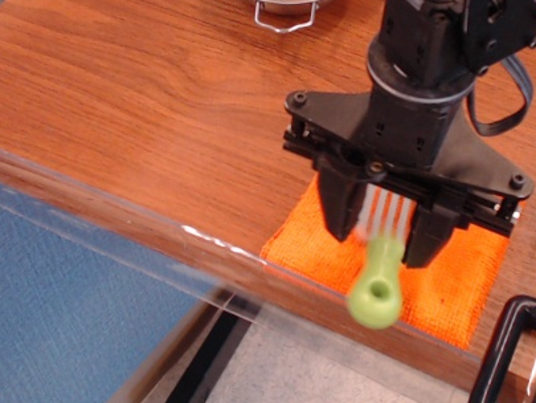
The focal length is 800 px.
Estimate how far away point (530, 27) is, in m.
0.264
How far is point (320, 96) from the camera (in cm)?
32.9
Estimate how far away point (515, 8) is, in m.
0.250
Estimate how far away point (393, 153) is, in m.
0.306
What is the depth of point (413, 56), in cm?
26.8
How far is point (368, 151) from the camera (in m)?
0.312
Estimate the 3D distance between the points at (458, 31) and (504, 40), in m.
0.017
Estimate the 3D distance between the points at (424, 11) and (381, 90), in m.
0.036
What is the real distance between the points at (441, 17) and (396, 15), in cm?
2.3
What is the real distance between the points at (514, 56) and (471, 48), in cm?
2.8
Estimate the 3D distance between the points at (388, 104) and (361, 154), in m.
0.049
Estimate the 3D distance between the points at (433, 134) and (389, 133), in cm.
1.8
